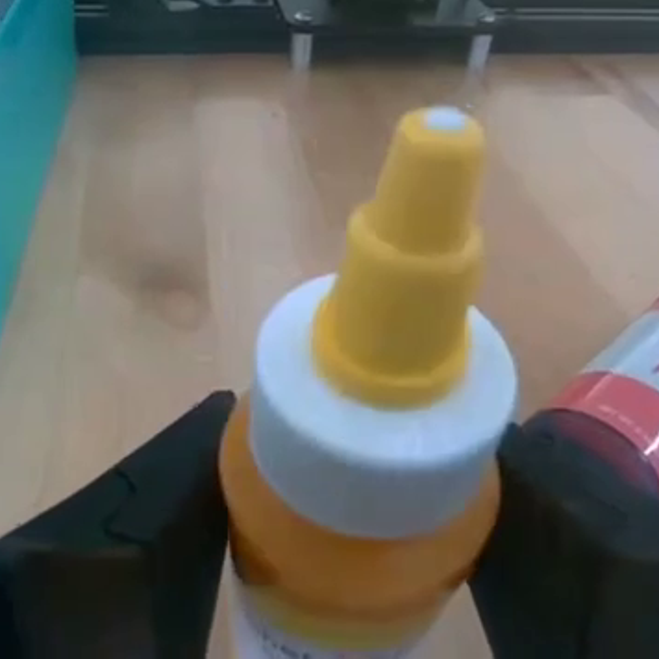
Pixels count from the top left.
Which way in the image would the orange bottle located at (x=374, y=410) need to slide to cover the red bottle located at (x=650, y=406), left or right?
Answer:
right
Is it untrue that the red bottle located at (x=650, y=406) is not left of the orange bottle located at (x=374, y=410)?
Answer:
no
